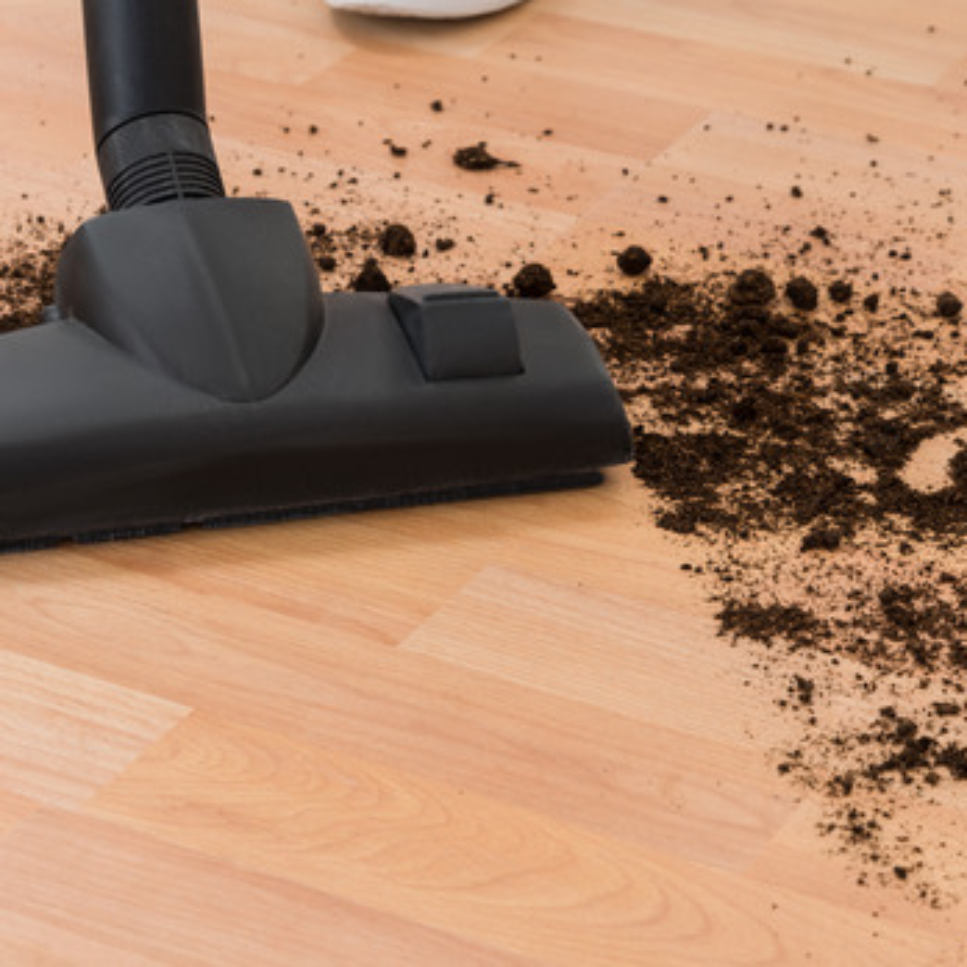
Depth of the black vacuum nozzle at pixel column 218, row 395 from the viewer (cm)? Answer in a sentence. Its depth is about 124 centimeters.
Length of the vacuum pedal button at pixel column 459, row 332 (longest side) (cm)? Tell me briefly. Around 5 centimeters long.
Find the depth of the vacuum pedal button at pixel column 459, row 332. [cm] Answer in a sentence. Its depth is about 126 centimeters.
